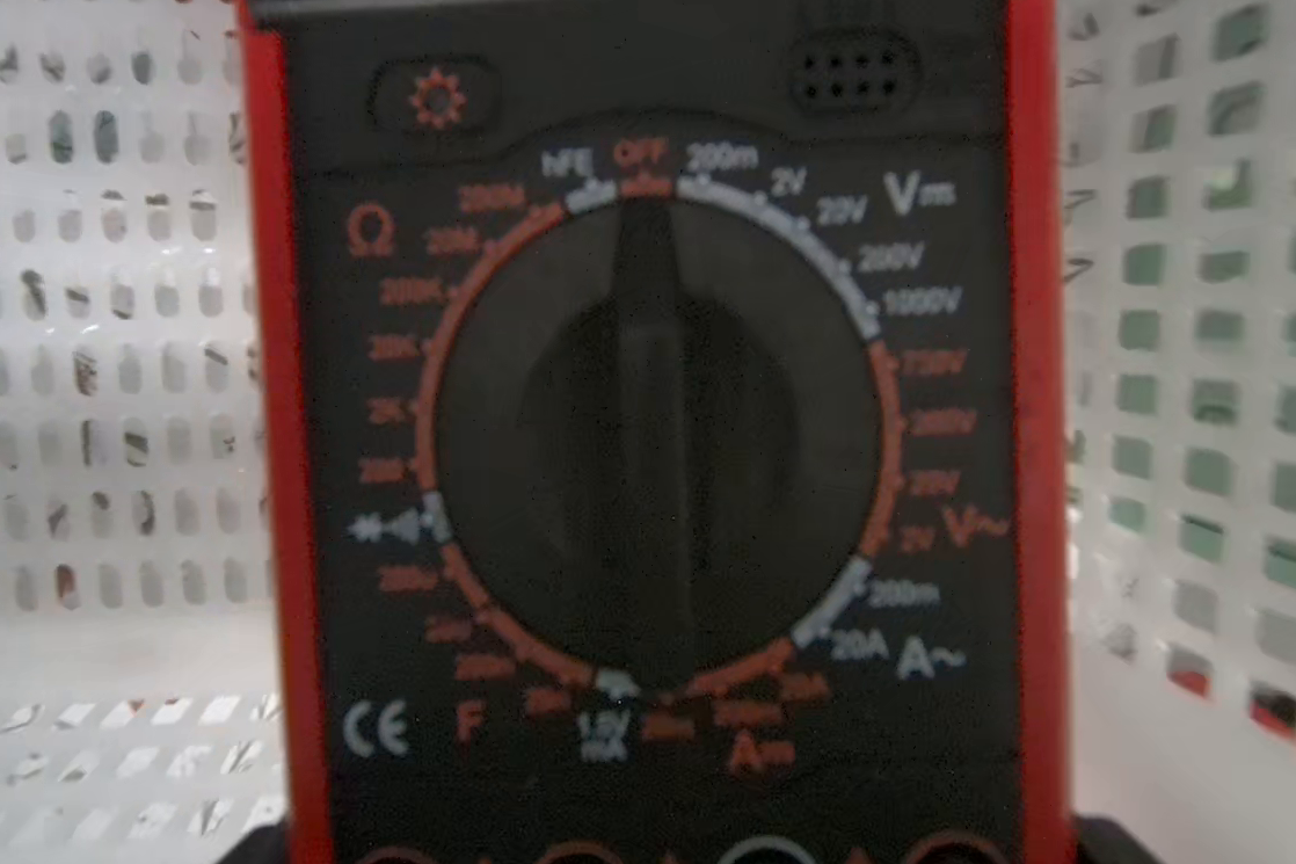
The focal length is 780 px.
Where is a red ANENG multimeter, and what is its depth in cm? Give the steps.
Pixel: (647, 27)
Endpoints: (268, 430), (1058, 407)
Size in the image = √((1058 - 268)² + (430 - 407)²) = 790 px
True size ≈ 7.5 cm
Distance = focal length × true size / size in the image = 780 × 7.5 / 790 = 7.4 cm
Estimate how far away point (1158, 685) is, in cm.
13.5
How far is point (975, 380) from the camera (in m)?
0.074
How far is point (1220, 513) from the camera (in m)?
0.125
